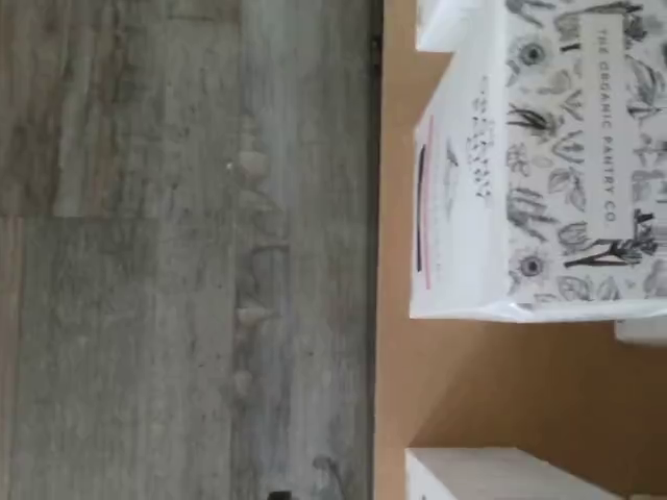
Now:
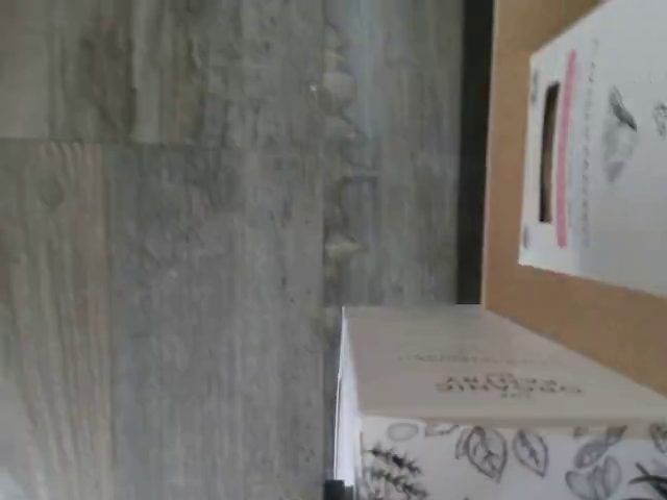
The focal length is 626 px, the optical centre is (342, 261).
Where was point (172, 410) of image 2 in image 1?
[72, 481]
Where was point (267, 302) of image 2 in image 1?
[176, 368]
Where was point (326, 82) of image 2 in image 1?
[242, 160]
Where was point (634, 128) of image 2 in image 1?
[457, 165]
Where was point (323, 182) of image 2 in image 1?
[235, 251]
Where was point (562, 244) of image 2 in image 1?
[428, 286]
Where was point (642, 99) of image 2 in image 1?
[460, 137]
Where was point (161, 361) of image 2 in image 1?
[64, 429]
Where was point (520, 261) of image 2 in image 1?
[410, 315]
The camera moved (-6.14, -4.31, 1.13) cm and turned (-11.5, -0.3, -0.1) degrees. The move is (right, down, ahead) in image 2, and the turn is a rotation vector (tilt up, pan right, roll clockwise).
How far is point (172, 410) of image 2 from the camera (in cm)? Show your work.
In image 1: (72, 481)
Lens distortion: small
Corrected for the turn = (72, 481) rotated by (11.5, 0.3, 0.1) degrees = (88, 347)
Parallax in x = 88 − 172 = -84 px
Pixels from centre = 88 − 342 = -254 px
Depth = (focal length × move right − pixels from centre × move ahead) ÷ parallax = (626 × (-6.14) − (-254) × 1.13) ÷ (-84) = (-3843.64 − (-287.02)) ÷ (-84) = -3556.62 ÷ (-84) = 42.3 cm
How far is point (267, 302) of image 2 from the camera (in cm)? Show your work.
In image 1: (176, 368)
Lens distortion: small
Corrected for the turn = (176, 368) rotated by (11.5, 0.3, 0.1) degrees = (182, 241)
Parallax in x = 182 − 267 = -85 px
Pixels from centre = 182 − 342 = -160 px
Depth = (focal length × move right − pixels from centre × move ahead) ÷ parallax = (626 × (-6.14) − (-160) × 1.13) ÷ (-85) = (-3843.64 − (-180.8)) ÷ (-85) = -3662.84 ÷ (-85) = 43.1 cm
